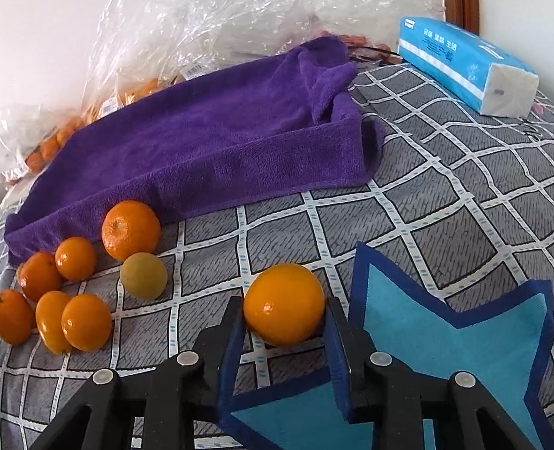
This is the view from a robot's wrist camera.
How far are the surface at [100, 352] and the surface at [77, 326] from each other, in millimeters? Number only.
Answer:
22
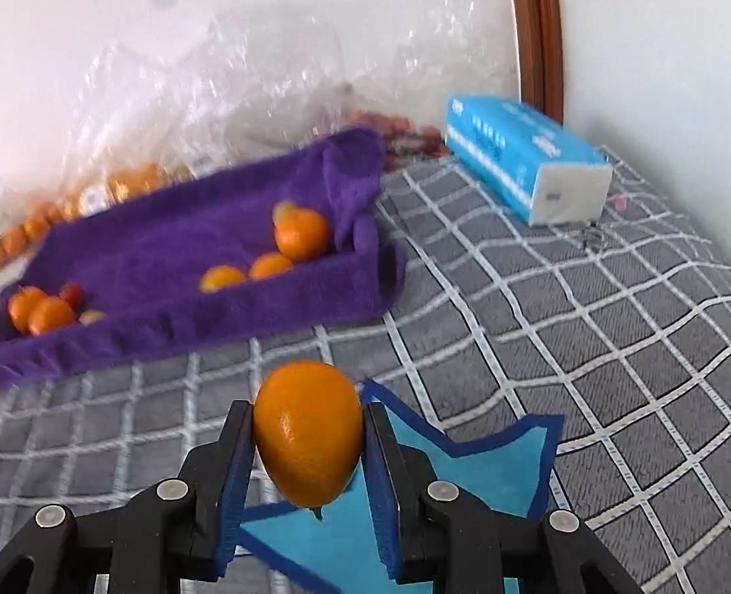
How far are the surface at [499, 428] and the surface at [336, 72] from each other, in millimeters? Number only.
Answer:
348
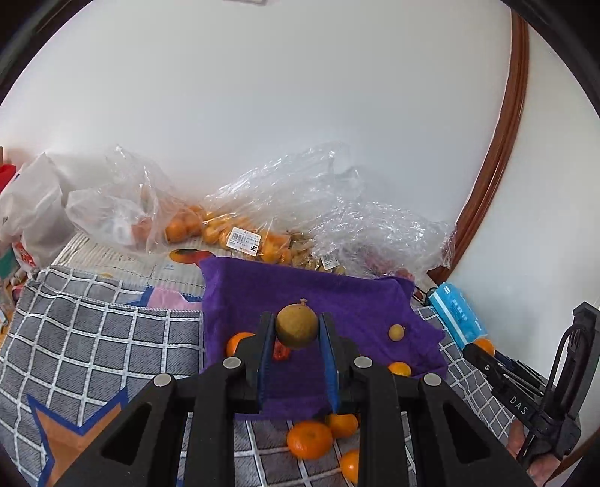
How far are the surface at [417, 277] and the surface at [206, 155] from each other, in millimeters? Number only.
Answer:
565
